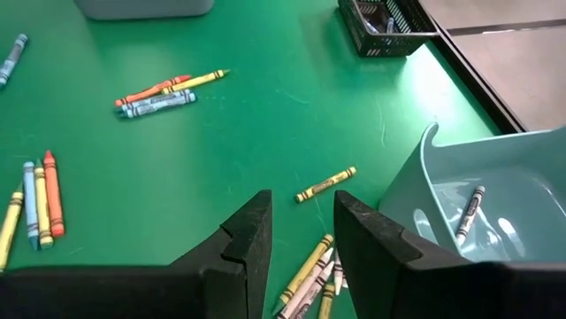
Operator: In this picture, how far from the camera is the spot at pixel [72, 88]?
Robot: The camera is 33.5 centimeters from the spot at pixel [72, 88].
